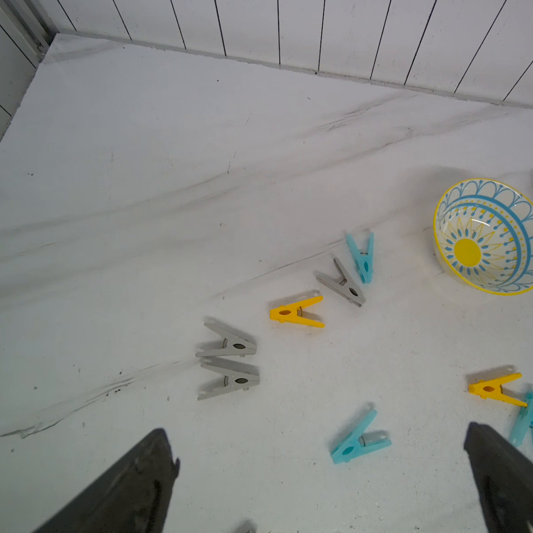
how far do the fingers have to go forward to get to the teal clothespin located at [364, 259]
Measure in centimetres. 23.4
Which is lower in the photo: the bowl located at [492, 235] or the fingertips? the fingertips
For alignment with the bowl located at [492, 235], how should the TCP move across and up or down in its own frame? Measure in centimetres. right by 20.7; down by 3.5
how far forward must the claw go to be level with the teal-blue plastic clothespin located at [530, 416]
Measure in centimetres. 13.5
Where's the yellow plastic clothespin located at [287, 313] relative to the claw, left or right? left
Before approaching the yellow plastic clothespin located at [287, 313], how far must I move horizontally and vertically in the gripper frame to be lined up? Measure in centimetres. left by 2.3; down by 8.8
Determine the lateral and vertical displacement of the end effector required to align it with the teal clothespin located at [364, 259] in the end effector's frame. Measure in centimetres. right by 5.9; down by 5.1
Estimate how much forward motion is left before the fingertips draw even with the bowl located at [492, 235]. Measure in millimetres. 260
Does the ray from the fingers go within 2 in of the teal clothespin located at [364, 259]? no
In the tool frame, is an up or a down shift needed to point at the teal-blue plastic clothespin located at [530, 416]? down
